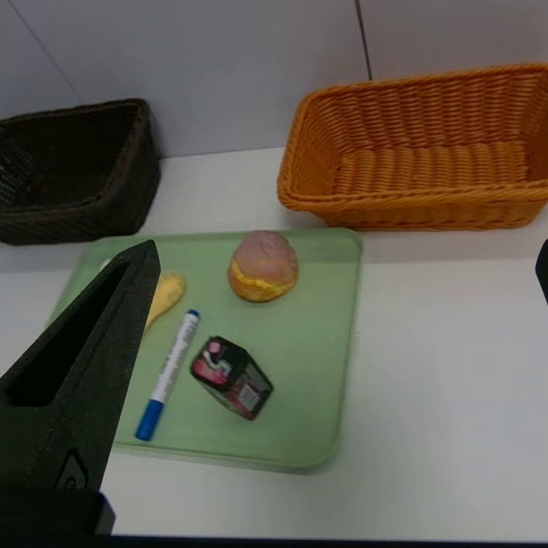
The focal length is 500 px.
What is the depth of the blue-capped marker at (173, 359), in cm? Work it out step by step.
Physical span ≈ 14.0 cm
Edges: (141, 440), (194, 310)
Span in the image = √((194 − 141)² + (440 − 310)²) = 140 px
Distance from the camera = focal length × physical span / span in the image = 500 × 14.0 / 140 = 50.0 cm
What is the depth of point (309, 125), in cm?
56.4
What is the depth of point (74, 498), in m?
0.058
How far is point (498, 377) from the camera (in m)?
0.422
